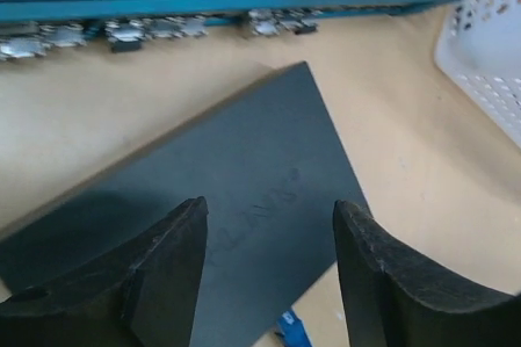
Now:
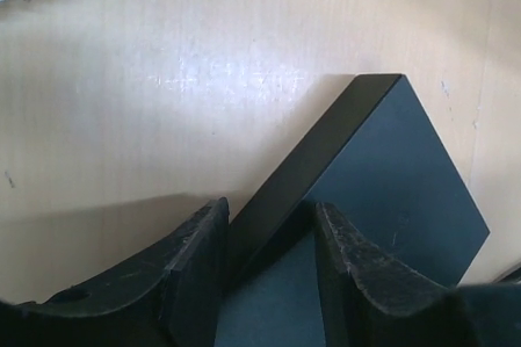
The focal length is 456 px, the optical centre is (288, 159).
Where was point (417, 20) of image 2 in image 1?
[385, 112]
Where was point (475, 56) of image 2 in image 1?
[424, 146]
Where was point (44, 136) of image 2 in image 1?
[154, 123]
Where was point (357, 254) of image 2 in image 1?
on the gripper
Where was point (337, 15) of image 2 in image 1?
[334, 96]
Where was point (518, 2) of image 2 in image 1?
[456, 117]
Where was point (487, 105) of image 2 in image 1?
[433, 183]
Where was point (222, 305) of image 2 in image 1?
moved
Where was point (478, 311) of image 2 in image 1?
on the gripper
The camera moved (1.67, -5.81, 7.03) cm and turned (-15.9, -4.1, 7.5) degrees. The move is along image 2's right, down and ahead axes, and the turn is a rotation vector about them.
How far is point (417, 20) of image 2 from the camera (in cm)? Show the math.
In image 1: (385, 112)
Lens distortion: small
With the camera's turn undone = (385, 112) rotated by (15.9, 4.1, -7.5) degrees = (412, -41)
Disparity in y = -41 - 20 = -61 px
Pixels from centre = -41 - 159 = -200 px
Depth = (focal length * move down - pixels from centre * move ahead) / disparity = (456 * (-5.81) - (-200) * 7.03) / (-61) = (-2649.36 - (-1406)) / (-61) = -1243.36 / (-61) = 20.4 cm
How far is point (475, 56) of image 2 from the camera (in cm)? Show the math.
In image 1: (424, 146)
Lens distortion: small
With the camera's turn undone = (424, 146) rotated by (15.9, 4.1, -7.5) degrees = (457, -9)
Disparity in y = -9 - 56 = -65 px
Pixels from centre = -9 - 159 = -168 px
Depth = (focal length * move down - pixels from centre * move ahead) / disparity = (456 * (-5.81) - (-168) * 7.03) / (-65) = (-2649.36 - (-1181.04)) / (-65) = -1468.32 / (-65) = 22.6 cm
